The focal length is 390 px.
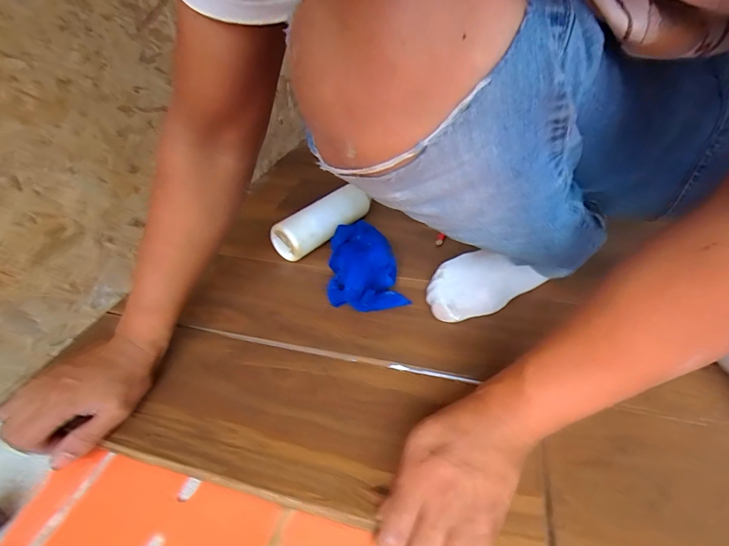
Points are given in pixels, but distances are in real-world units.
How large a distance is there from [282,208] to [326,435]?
49.3cm

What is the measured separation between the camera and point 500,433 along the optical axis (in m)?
0.307

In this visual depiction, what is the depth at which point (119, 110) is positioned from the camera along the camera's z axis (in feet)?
1.665

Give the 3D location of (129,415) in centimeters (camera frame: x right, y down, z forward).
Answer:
(-23.6, 14.3, 38.8)

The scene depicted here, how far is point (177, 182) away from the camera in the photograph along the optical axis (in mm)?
372

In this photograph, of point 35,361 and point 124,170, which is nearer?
point 35,361

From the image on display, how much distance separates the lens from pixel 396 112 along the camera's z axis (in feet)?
0.629

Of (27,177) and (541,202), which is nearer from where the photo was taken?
(541,202)

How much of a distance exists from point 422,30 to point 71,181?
0.473 metres

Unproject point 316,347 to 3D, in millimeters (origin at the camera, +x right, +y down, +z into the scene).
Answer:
(-57, 89, 458)

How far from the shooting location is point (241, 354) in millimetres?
451

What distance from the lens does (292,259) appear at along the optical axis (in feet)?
1.940

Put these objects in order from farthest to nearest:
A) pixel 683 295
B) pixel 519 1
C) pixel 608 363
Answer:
pixel 608 363 > pixel 683 295 > pixel 519 1

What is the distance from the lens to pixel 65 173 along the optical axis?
45.1cm

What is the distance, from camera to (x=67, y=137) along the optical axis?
445mm

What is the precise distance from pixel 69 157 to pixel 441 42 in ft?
1.566

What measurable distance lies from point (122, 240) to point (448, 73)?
51.9 centimetres

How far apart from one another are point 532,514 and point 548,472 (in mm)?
39

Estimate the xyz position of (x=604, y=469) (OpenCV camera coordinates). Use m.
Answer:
(0.205, 0.168, 0.331)

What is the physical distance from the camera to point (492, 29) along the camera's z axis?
7.30 inches

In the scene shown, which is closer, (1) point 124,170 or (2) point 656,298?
(2) point 656,298

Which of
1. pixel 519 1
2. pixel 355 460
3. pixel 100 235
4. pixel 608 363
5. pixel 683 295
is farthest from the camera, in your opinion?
pixel 100 235

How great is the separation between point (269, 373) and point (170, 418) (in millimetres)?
104
